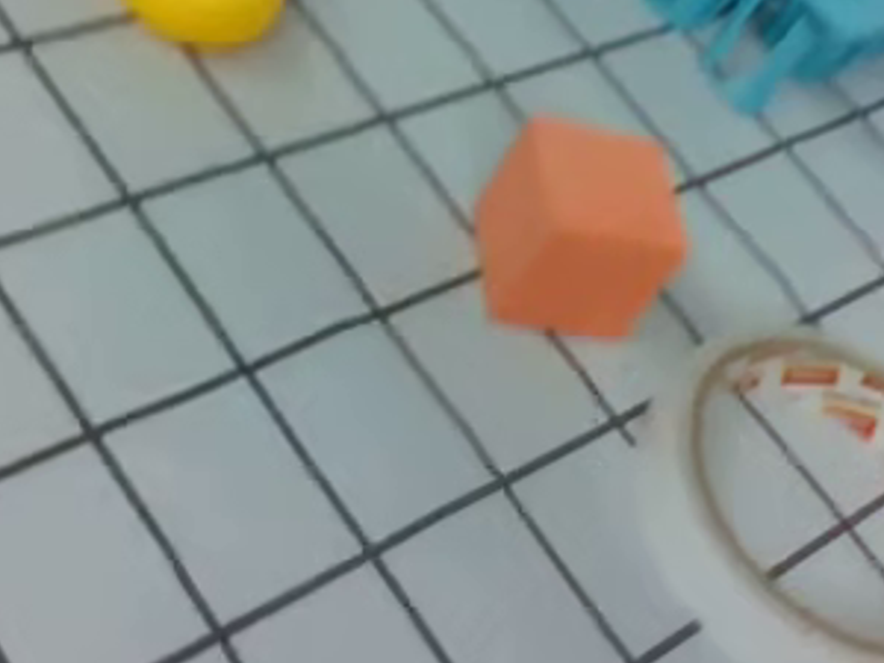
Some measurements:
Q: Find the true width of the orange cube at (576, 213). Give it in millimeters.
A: 64 millimeters
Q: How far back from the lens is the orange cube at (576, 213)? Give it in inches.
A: 16 inches
